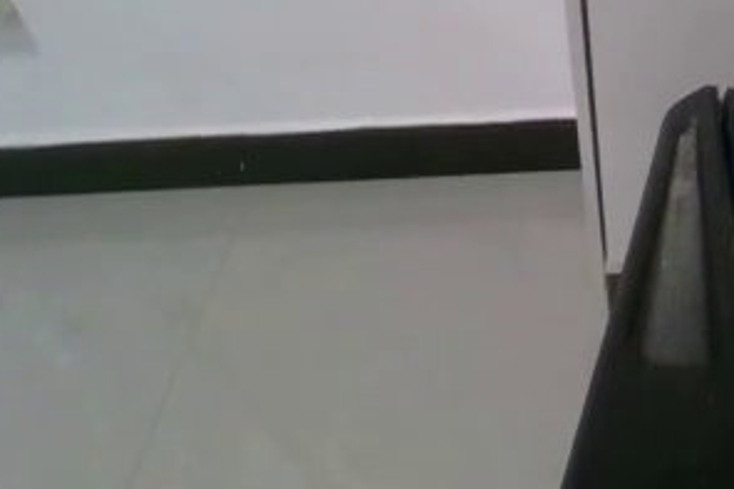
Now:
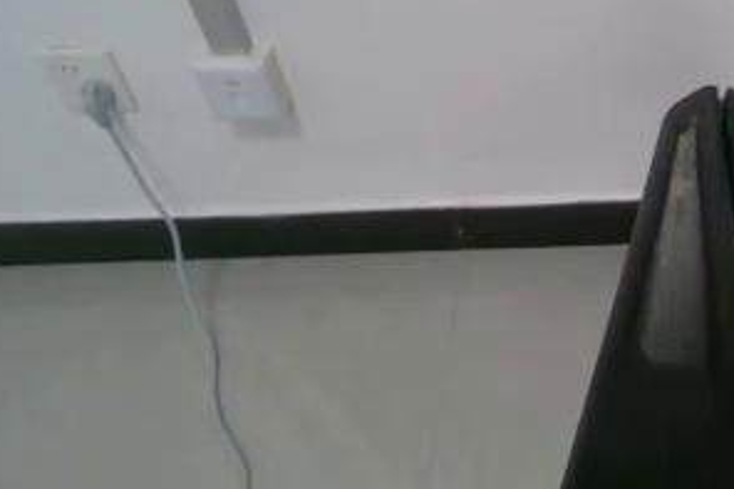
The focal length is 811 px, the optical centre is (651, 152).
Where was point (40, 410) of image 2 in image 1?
out of view
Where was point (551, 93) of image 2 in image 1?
out of view
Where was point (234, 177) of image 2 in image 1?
out of view
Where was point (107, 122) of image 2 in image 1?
out of view
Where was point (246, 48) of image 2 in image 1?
out of view
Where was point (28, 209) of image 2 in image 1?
out of view
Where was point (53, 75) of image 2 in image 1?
out of view
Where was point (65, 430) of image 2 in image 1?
out of view
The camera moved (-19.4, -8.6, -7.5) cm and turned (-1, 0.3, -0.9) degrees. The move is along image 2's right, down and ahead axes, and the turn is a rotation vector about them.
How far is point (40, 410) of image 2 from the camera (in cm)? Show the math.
In image 1: out of view, so can't triangulate
Depth by eye ~ 70.5 cm
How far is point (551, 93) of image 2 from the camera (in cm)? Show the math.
In image 1: out of view, so can't triangulate
Depth by eye ~ 71.2 cm
